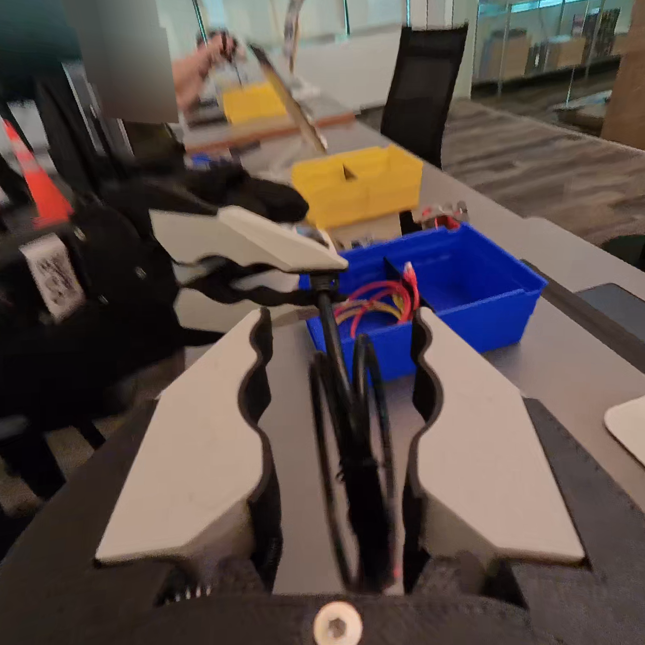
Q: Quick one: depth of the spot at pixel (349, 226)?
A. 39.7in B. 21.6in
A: A
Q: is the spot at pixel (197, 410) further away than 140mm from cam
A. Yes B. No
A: B
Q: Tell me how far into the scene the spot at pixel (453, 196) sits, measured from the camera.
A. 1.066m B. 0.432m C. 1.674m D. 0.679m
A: A
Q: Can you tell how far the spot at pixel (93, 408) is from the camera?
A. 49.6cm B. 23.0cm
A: A
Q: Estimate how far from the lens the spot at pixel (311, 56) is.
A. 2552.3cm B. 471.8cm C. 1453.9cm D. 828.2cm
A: B
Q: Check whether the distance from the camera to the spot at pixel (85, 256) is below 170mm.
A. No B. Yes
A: A
